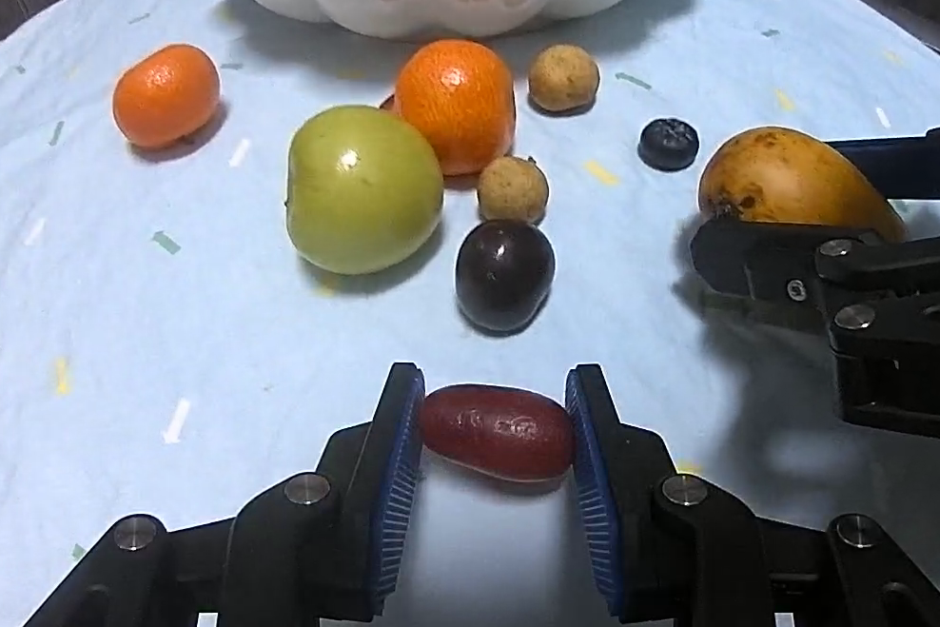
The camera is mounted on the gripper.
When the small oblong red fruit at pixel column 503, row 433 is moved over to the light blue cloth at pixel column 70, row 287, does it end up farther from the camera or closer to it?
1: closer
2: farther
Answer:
2: farther
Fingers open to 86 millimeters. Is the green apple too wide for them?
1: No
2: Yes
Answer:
1: No
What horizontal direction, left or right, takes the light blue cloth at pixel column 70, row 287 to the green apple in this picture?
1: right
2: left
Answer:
1: right
